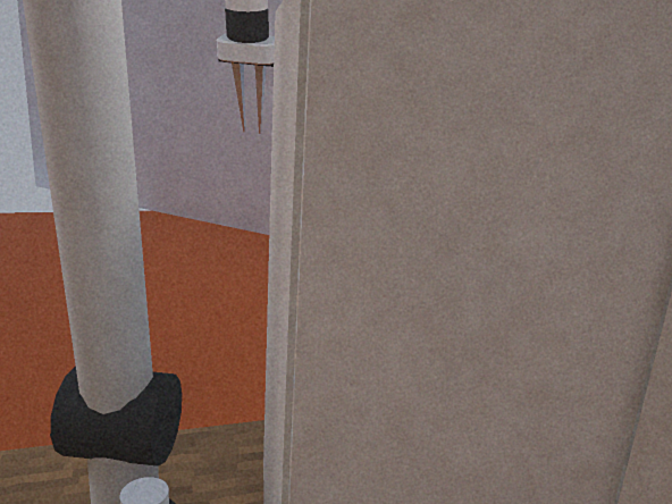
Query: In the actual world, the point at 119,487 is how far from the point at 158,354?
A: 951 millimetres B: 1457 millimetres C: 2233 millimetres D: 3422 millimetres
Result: C
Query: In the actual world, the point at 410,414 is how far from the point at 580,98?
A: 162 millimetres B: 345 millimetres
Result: A
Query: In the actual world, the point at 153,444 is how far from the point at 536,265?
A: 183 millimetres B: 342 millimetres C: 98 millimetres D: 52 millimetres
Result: B
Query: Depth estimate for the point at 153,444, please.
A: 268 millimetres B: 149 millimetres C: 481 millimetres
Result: C
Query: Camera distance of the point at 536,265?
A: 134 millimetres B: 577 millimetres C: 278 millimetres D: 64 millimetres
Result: C
